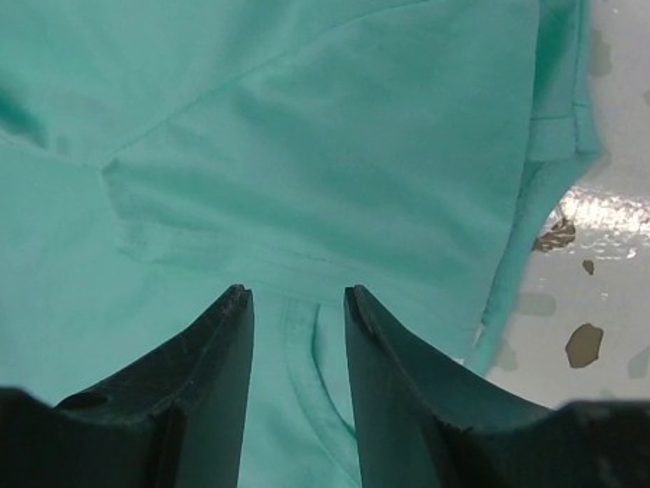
Estimate how far from the lens the point at 387,176 is.
8.4 in
Estimate how far from the lens the point at 372,218 is.
8.8 in
Estimate how far from the lens the point at 149,3 is.
8.4 in
Estimate how far from the lens the point at 89,147 is.
9.8 in
Estimate how far from the lens the point at 380,326 is.
4.3 in
Estimate how far from the lens the point at 47,177 is.
10.3 in
How far into the scene is the point at 370,427, counting from the camera?
3.9 in
